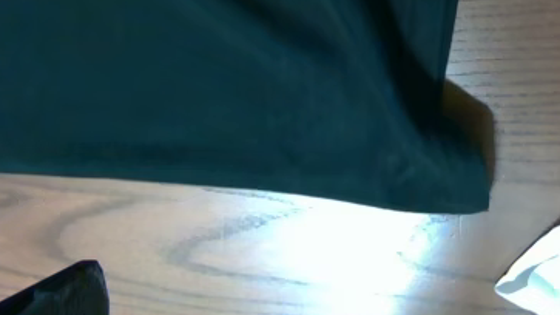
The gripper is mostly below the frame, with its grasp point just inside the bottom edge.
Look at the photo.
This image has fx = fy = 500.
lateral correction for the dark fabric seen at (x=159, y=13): 9.5 cm left
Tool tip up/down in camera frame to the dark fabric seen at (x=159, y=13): up
